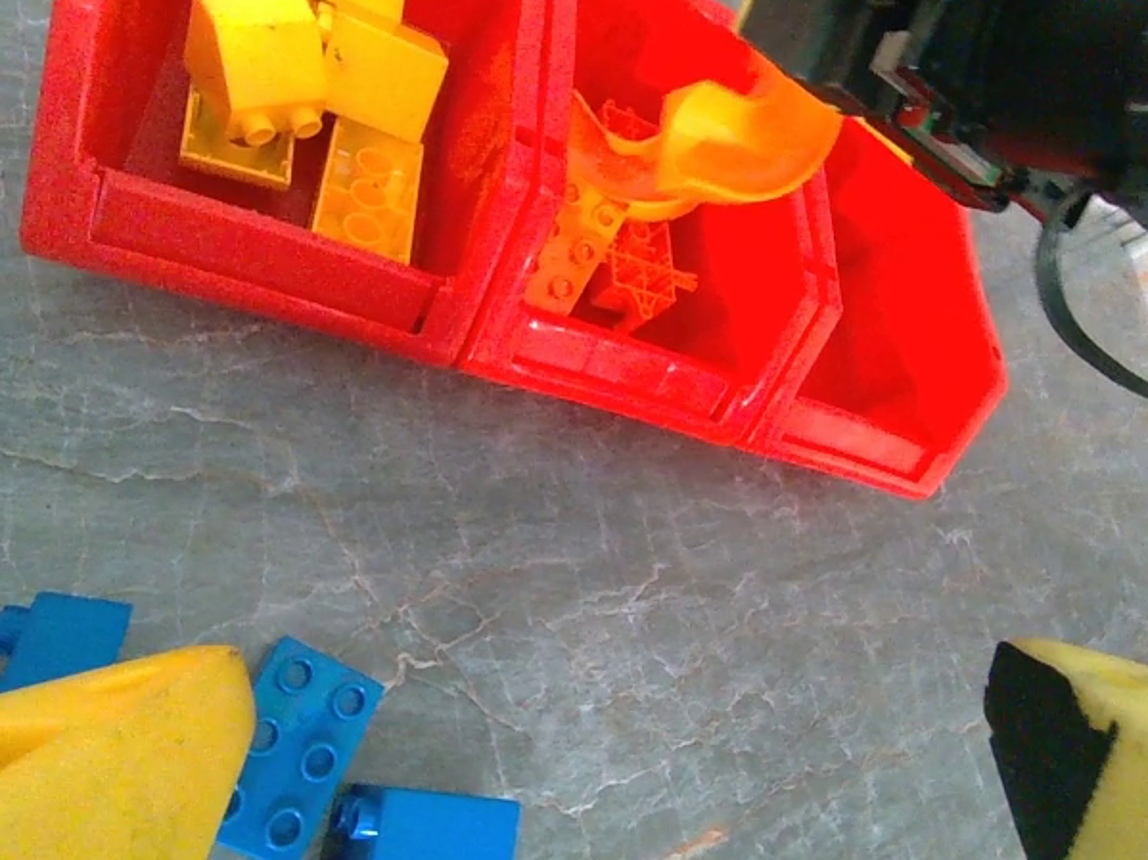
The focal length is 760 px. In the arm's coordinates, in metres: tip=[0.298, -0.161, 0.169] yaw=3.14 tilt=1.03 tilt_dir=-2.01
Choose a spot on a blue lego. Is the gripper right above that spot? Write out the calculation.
Blue lego: pixel (317, 705)
Where the gripper would land: (317, 722)
Error right in the image ≈ 0.000 m
Error up in the image ≈ 0.004 m
Image right, in the arm's axes = (cos(yaw), sin(yaw)) = (cos(3.14), sin(3.14)) = (-1.000, 0.002)
Image up, in the arm's axes = (-sin(yaw), cos(yaw)) = (-0.002, -1.000)
Move = error right * image right + error up * image up = 0.000 * (-1.000, 0.002) + 0.004 * (-0.002, -1.000) = (0.000, -0.004) m
Target = tip + move = (0.298, -0.161) + (0.000, -0.004) = (0.298, -0.165) m
Length of the move = sqrt(0.000^2 + (-0.004)^2) = 0.004 m
Lined up (within 0.02 m)? 0.004 < 0.02, so yes
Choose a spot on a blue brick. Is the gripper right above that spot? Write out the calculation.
Blue brick: pixel (380, 822)
Where the gripper would land: (317, 722)
Error right in the image ≈ 0.016 m
Error up in the image ≈ -0.023 m
Image right, in the arm's axes = (cos(yaw), sin(yaw)) = (cos(3.14), sin(3.14)) = (-1.000, 0.002)
Image up, in the arm's axes = (-sin(yaw), cos(yaw)) = (-0.002, -1.000)
Move = error right * image right + error up * image up = 0.016 * (-1.000, 0.002) + (-0.023) * (-0.002, -1.000) = (-0.016, 0.023) m
Target = tip + move = (0.298, -0.161) + (-0.016, 0.023) = (0.282, -0.138) m
Length of the move = sqrt((-0.016)^2 + 0.023^2) = 0.028 m
Lined up (within 0.02 m)? 0.028 >= 0.02, so no
